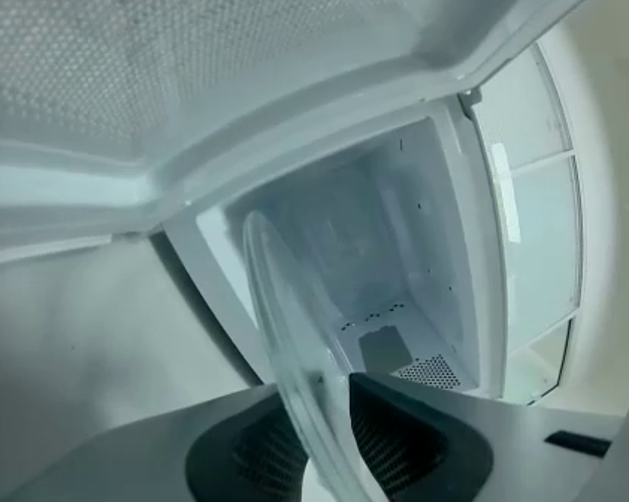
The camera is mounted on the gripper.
The distance between the lens and the spot at 148,290 is 6 in.
The spot at 425,332 lies at roughly 13 in from the camera.
Measured from the camera, the spot at 472,307 is 7 in away.
